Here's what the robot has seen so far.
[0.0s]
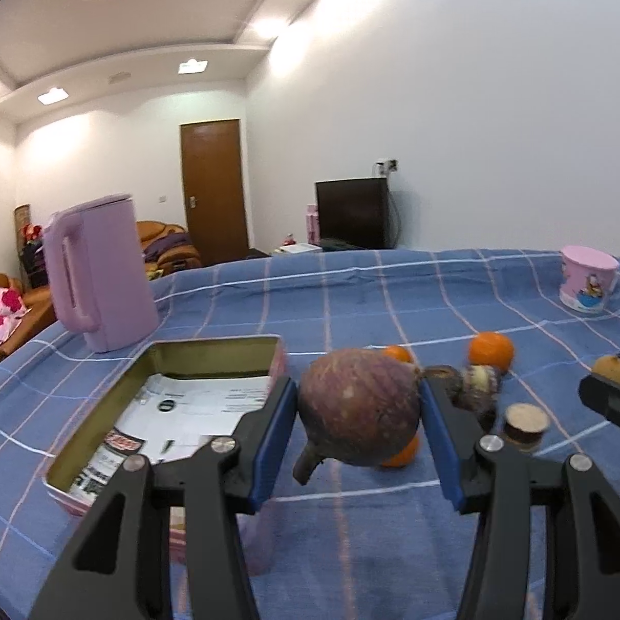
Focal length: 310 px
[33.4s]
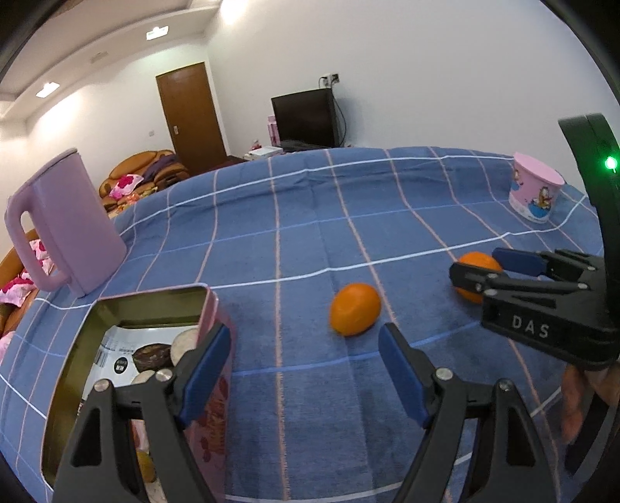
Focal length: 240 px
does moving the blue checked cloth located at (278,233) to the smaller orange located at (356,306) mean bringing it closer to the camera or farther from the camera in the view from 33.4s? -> closer
